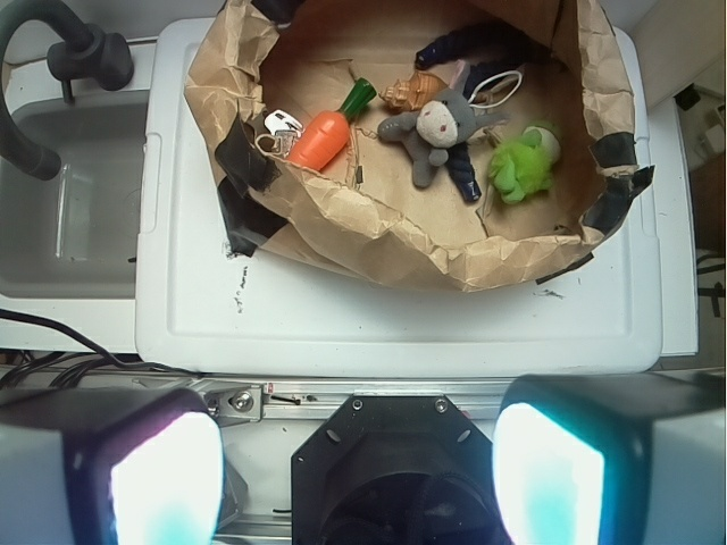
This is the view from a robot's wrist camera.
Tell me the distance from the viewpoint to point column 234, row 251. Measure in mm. 277 mm
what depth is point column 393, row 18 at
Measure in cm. 26.6 cm
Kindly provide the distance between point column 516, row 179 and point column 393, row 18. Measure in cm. 14.9 cm
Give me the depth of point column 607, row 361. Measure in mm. 270 mm
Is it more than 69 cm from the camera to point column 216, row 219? no
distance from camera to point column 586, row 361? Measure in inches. 10.6 in
